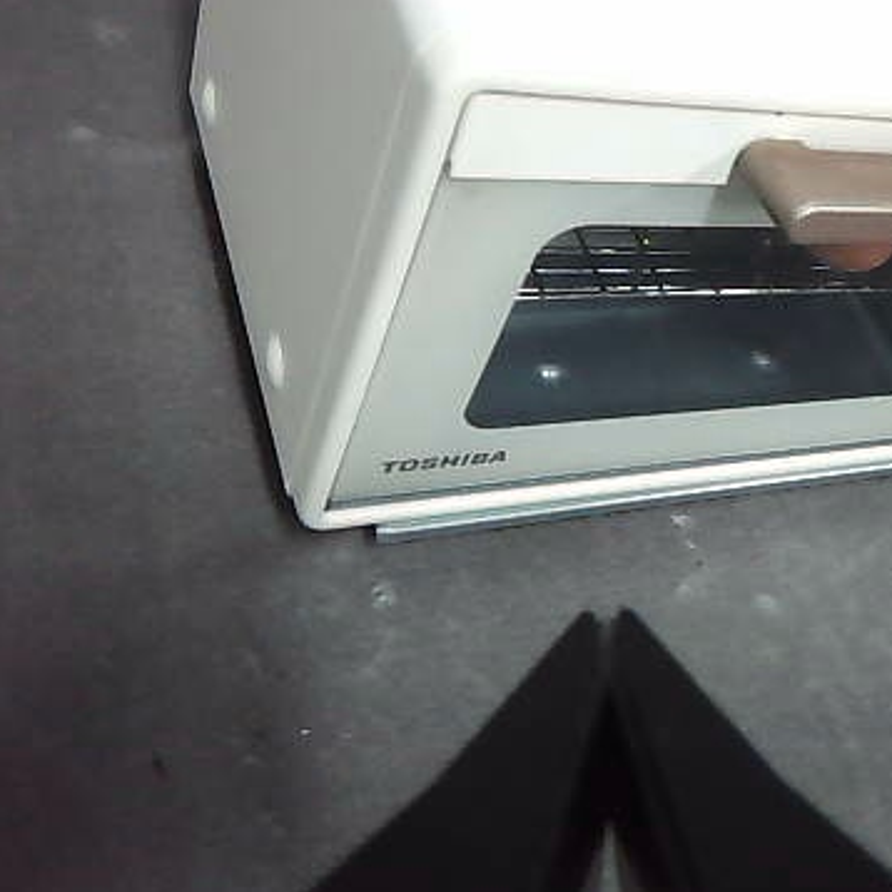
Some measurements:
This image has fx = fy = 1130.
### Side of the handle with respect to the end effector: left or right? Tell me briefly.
Right, judging by the image.

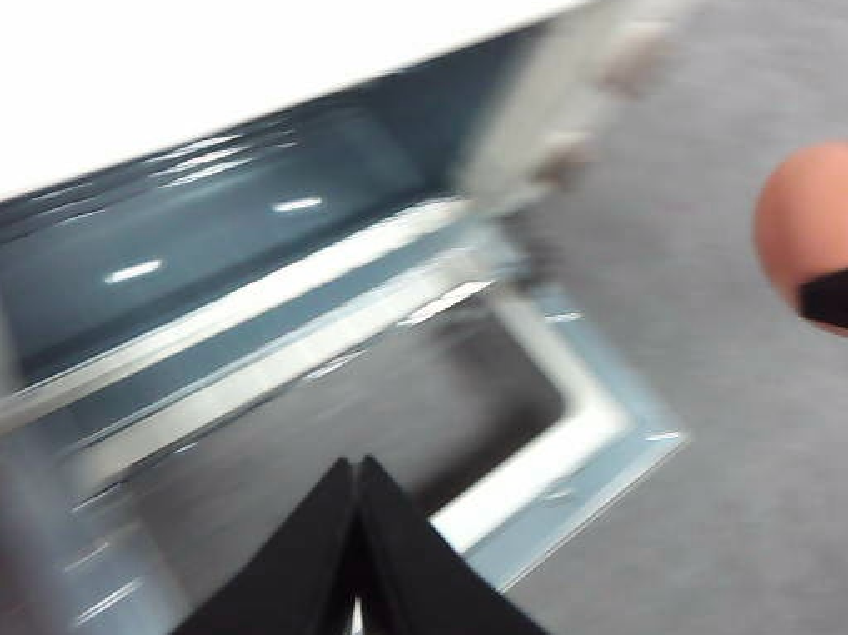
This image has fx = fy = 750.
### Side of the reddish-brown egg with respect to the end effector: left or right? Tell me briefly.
Right, judging by the image.

